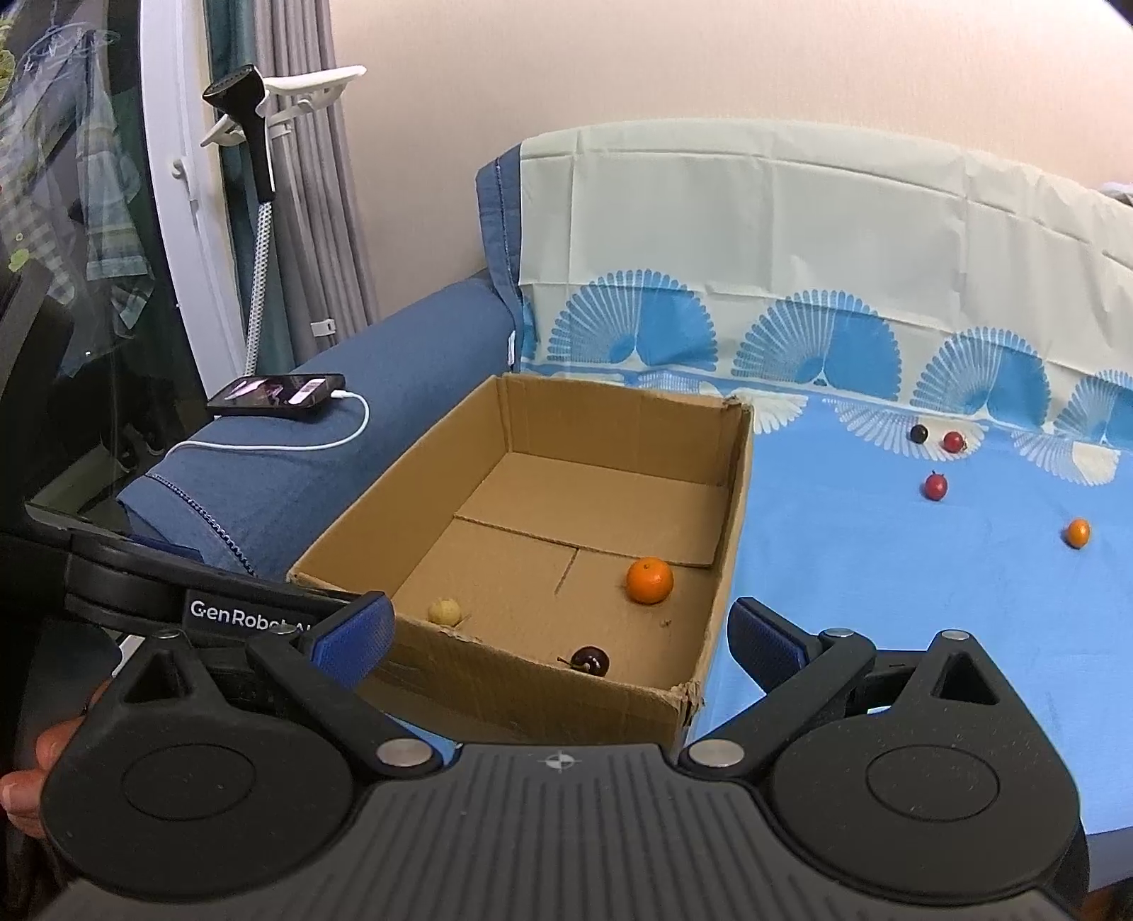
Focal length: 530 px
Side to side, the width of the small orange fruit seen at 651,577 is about 0.039m.
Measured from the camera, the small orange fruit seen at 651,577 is 0.420m away.
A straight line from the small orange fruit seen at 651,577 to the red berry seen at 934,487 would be 0.397m long.
